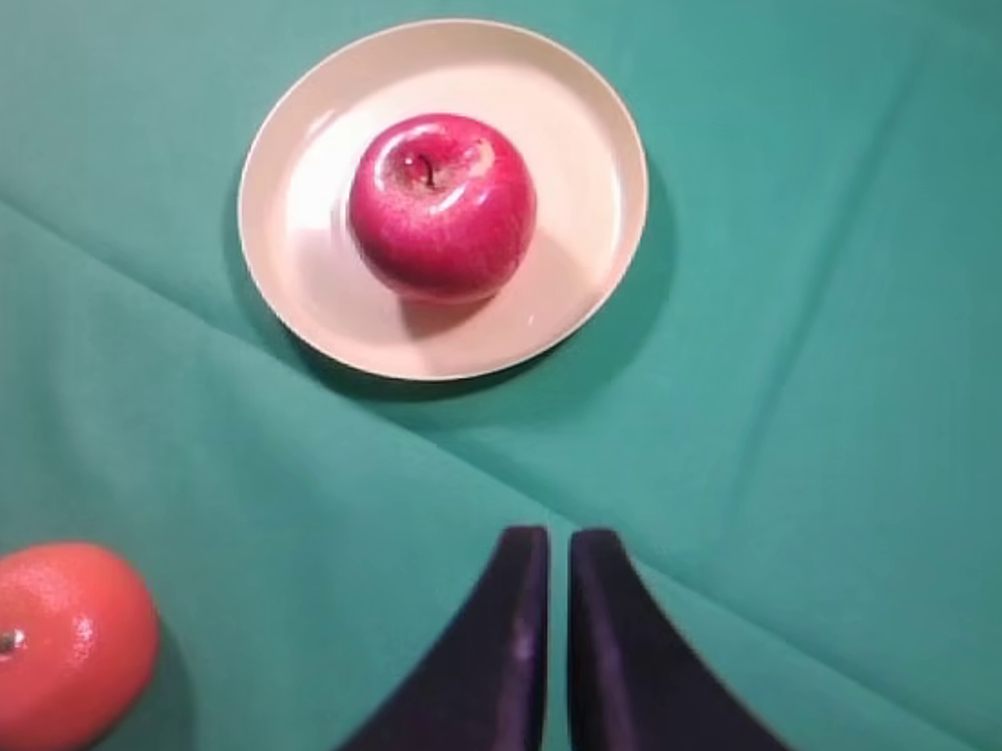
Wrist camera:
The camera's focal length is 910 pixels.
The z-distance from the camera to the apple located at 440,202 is 35 cm.
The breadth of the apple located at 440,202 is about 7 cm.
